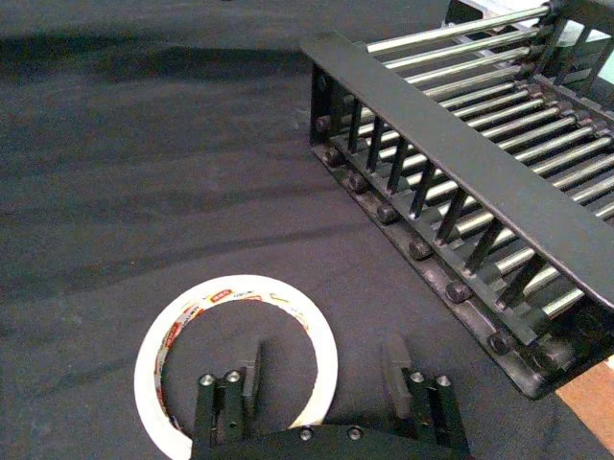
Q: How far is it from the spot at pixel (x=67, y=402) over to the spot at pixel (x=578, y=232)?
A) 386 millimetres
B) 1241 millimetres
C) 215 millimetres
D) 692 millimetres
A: C
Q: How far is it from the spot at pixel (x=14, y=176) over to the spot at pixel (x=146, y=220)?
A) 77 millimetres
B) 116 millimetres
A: B
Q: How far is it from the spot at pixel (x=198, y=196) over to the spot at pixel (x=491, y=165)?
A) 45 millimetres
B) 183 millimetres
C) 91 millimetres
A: B
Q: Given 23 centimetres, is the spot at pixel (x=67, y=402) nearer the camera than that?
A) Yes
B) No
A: A
